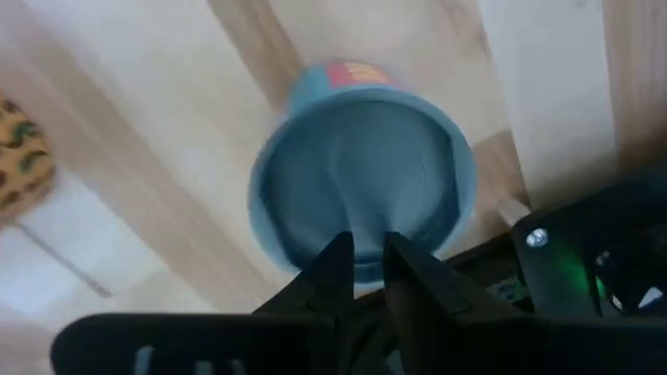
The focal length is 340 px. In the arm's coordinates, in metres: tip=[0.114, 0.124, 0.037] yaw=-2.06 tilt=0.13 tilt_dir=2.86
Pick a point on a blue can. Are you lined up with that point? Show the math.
Blue can: pixel (359, 171)
Where the gripper would land: (369, 243)
Gap right in the image ~ -0.004 m
Gap up in the image ~ 0.024 m
Image right, in the arm's axes = (cos(yaw), sin(yaw)) = (cos(-2.06), sin(-2.06)) = (-0.470, -0.883)
Image up, in the arm's axes = (-sin(yaw), cos(yaw)) = (0.883, -0.470)
Move = gap right * image right + gap up * image up = -0.004 * (-0.470, -0.883) + 0.024 * (0.883, -0.470) = (0.023, -0.008) m
New position = tip + move = (0.114, 0.124) + (0.023, -0.008) = (0.137, 0.116) m
Distance to move = sqrt(0.023**2 + (-0.008)**2) = 0.024 m
Lined up (within 0.02 m)? 0.024 >= 0.02, so no
